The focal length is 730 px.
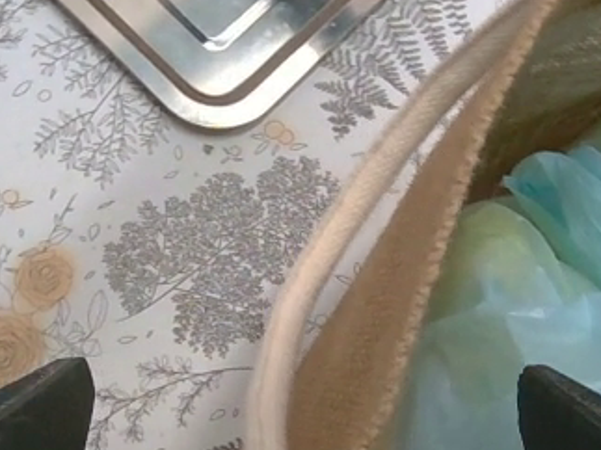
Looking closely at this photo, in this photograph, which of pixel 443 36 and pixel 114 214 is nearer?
pixel 114 214

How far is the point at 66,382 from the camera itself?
0.134m

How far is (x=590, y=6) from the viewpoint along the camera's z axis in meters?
0.171

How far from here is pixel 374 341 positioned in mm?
138

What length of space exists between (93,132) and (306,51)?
0.398ft

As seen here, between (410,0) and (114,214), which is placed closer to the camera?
(114,214)

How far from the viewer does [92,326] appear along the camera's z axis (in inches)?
14.27

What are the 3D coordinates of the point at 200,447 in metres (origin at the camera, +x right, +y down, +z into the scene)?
(-0.051, 0.112, 0.361)

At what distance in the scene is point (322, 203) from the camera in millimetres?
396

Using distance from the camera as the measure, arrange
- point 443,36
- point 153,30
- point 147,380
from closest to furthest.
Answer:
1. point 147,380
2. point 153,30
3. point 443,36

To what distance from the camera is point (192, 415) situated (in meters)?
0.363

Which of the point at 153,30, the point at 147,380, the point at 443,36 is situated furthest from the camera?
the point at 443,36

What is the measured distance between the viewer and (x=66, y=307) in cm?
36.2

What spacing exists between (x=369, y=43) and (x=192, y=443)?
238 mm

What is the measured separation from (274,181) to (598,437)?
0.299m

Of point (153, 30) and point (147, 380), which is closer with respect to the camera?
point (147, 380)

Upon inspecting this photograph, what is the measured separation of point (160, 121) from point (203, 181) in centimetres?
3.8

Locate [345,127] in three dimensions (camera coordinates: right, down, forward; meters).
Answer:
(0.025, -0.053, 0.407)

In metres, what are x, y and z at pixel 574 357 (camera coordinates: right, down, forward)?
(0.068, 0.033, 0.177)

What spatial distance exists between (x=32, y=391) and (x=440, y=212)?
79 millimetres

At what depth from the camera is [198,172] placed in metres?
0.387

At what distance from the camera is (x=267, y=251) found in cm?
38.5
